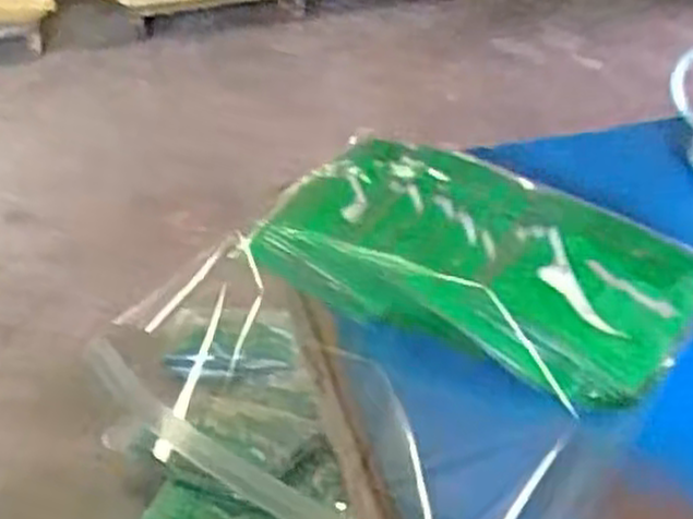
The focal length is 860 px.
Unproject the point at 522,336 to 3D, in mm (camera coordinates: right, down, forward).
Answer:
(105, 46, 521)

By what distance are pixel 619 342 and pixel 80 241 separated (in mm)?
1553

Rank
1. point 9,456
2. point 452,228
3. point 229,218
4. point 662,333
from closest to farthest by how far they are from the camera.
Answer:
1. point 662,333
2. point 452,228
3. point 9,456
4. point 229,218

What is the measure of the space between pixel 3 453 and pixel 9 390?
15.0cm

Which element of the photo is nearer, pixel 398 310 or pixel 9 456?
pixel 398 310

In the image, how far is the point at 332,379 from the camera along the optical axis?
1.804 feet

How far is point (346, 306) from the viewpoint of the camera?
0.57 metres

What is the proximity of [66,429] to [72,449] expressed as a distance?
0.05 m

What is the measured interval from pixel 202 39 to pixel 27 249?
1.01 m

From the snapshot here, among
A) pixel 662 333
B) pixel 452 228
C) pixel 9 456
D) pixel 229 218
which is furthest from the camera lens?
pixel 229 218

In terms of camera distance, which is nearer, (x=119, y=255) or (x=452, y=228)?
(x=452, y=228)

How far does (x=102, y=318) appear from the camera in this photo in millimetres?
1675

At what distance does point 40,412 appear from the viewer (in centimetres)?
151.6

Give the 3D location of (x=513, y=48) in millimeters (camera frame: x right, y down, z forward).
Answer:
(440, -558, 2298)

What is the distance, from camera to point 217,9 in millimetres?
2623

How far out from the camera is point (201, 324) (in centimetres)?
162.6

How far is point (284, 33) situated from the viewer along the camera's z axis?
275.2 centimetres

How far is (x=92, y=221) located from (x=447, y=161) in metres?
1.44

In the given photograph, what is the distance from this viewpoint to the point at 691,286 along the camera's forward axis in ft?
1.86

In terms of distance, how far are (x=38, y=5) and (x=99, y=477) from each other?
6.036 ft

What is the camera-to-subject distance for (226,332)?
4.936 feet

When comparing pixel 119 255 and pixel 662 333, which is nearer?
pixel 662 333

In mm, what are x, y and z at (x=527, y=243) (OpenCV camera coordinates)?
(116, -10, 559)
